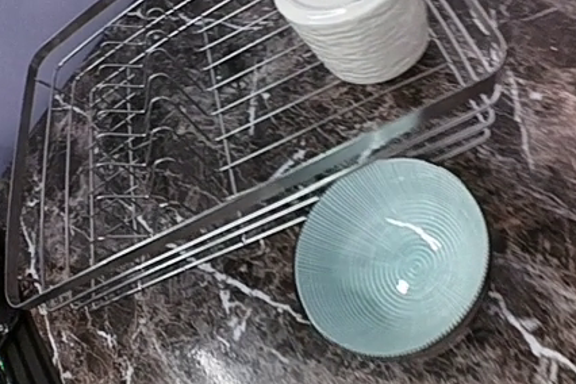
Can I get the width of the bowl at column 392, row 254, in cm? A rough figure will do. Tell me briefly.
11 cm
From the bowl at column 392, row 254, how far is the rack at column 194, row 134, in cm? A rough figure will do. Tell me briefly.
About 26 cm apart.
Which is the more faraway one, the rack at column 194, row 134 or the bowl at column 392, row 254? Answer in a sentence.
My answer is the rack.
